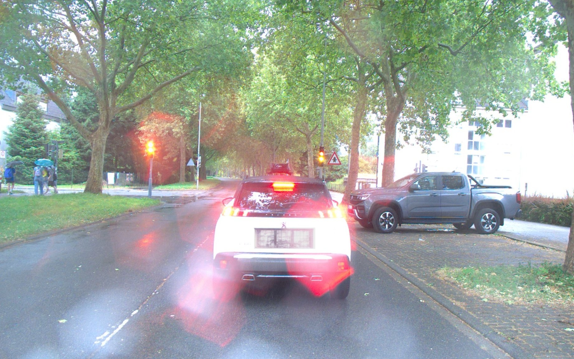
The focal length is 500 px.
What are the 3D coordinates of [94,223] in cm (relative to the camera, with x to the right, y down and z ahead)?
(-593, 129, 1553)

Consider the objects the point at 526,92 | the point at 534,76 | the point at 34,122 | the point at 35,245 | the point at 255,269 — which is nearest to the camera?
the point at 255,269

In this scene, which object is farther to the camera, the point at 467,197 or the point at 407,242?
the point at 467,197

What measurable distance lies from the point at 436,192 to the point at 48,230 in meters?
10.8

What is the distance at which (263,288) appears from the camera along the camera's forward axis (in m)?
5.85

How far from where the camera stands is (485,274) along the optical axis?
7816 millimetres

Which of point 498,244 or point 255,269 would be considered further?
point 498,244

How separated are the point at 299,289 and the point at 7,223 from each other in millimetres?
10022

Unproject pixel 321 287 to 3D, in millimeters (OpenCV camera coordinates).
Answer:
(409, 1220, 5926)

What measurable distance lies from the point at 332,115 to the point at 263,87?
12426mm

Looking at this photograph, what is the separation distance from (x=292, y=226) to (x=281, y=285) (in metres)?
0.66

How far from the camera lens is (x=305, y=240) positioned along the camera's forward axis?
233 inches

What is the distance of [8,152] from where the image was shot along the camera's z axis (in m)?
43.4

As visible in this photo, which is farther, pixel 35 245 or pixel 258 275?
pixel 35 245

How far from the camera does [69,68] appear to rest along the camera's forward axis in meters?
31.4

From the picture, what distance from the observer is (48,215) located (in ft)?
49.4

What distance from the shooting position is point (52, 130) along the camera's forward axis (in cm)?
5854

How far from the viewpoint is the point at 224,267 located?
19.6 feet

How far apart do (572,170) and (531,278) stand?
23917mm

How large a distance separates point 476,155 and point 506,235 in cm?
4581

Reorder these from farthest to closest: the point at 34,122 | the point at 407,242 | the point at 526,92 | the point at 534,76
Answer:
the point at 34,122, the point at 526,92, the point at 534,76, the point at 407,242

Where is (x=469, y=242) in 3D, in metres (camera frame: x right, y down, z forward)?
(4.74, 1.57, 12.94)

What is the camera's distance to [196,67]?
31.6 meters
